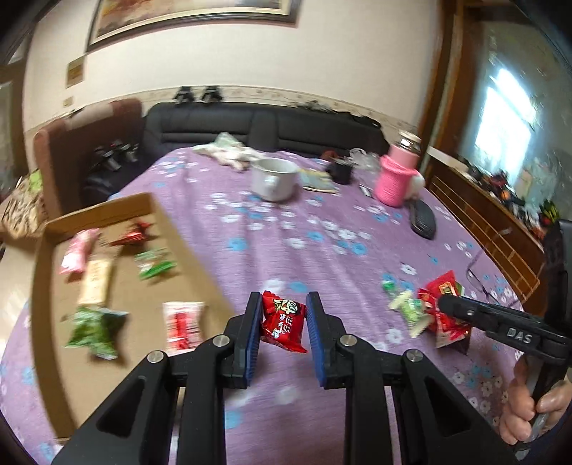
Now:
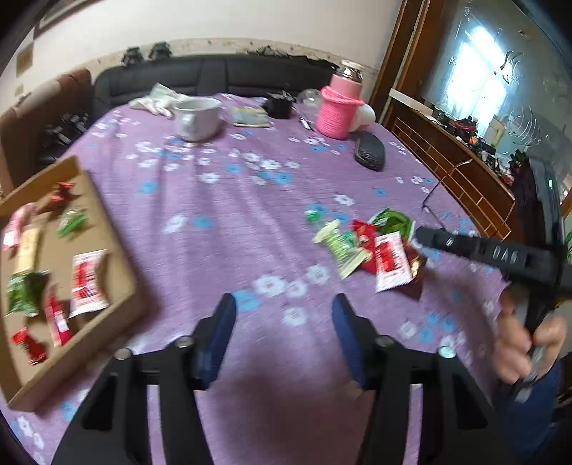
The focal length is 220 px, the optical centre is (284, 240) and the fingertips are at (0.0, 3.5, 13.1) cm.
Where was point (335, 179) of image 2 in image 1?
[398, 249]
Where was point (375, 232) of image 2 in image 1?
[435, 299]
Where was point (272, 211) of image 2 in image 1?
[355, 280]
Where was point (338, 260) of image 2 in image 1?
[409, 324]
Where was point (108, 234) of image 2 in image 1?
[204, 286]
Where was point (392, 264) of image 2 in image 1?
[448, 326]
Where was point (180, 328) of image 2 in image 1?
[284, 385]
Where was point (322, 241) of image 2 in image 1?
[397, 307]
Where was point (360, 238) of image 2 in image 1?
[425, 304]
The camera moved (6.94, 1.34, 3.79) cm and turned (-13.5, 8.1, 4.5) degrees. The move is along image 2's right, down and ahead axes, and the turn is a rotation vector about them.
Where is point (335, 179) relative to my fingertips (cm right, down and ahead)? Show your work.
Same point in image 1: (398, 249)
Lens distortion: too large to triangulate
Depth ~ 33.4 cm
Right of the camera ~ 8.0 cm
Down from the camera ~ -9.7 cm
From the fingertips = (right, down, depth) - fingertips = (8.0, -9.7, 33.4) - (0.0, 3.5, 13.1) = (8.0, -13.2, 20.3) cm
Between the fingers? no
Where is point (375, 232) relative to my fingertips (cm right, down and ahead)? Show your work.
Same point in image 1: (435, 299)
Lens distortion: too large to triangulate
Depth ~ 25.2 cm
Right of the camera ~ 11.0 cm
Down from the camera ~ -1.0 cm
From the fingertips = (right, down, depth) - fingertips = (11.0, -1.0, 25.2) - (0.0, 3.5, 13.1) = (11.0, -4.5, 12.1) cm
Between the fingers? no
